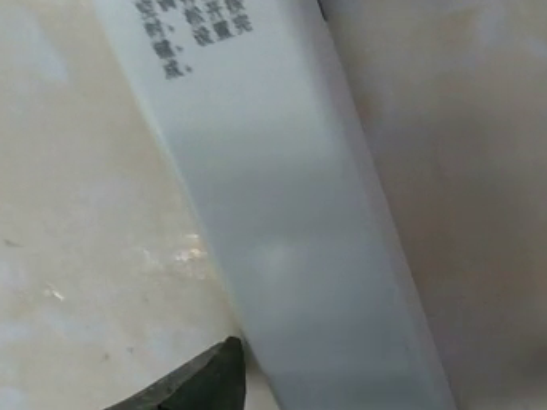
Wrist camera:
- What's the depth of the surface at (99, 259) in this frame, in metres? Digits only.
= 0.152
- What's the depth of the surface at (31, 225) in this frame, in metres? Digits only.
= 0.153
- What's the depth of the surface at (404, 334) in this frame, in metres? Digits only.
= 0.119
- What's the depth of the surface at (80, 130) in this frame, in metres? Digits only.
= 0.143
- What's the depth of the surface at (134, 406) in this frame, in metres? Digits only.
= 0.110
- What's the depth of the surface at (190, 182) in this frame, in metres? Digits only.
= 0.115
